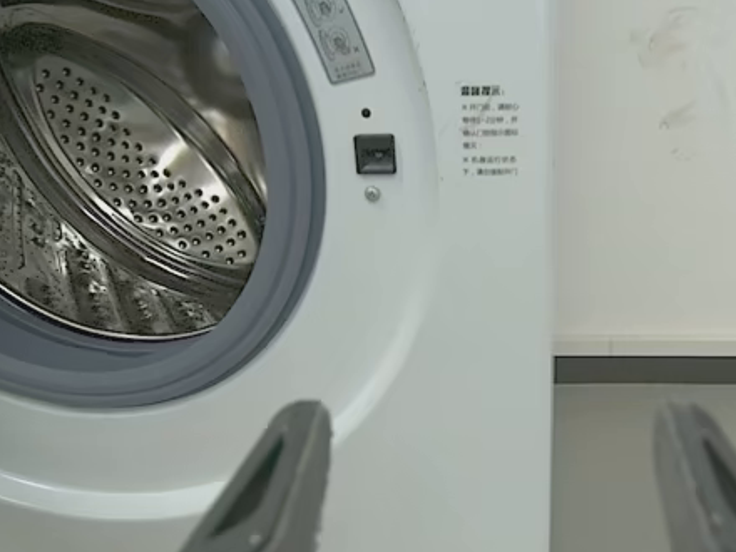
Which sits in front relative to the camera, the white washing machine at (449, 455) or the surface at (599, 320)?
(a) the white washing machine at (449, 455)
(b) the surface at (599, 320)
Answer: (a) the white washing machine at (449, 455)
Say the depth of the surface at (422, 164).
(a) 325 mm
(b) 467 mm
Answer: (b) 467 mm
Camera-to-surface at (281, 117) range?
(a) 242 mm
(b) 477 mm
(c) 937 mm
Answer: (b) 477 mm
Let me know the depth of the surface at (671, 224).
(a) 1038 mm
(b) 604 mm
Answer: (a) 1038 mm
Can you tell if the surface at (51, 414) is more than 400 mm away from the camera?
(a) No
(b) Yes
Answer: (b) Yes
How far into the scene is the surface at (467, 97), counting from the camera?
(a) 433 mm
(b) 214 mm
(c) 106 mm
Answer: (a) 433 mm
How far into the scene is the surface at (245, 154), counting from the camera?
(a) 1306 mm
(b) 882 mm
(c) 1934 mm
(d) 596 mm
Answer: (b) 882 mm
What's the length of the vector from the surface at (51, 414) to the surface at (671, 224)?
(a) 1620 mm
(b) 766 mm
Answer: (b) 766 mm
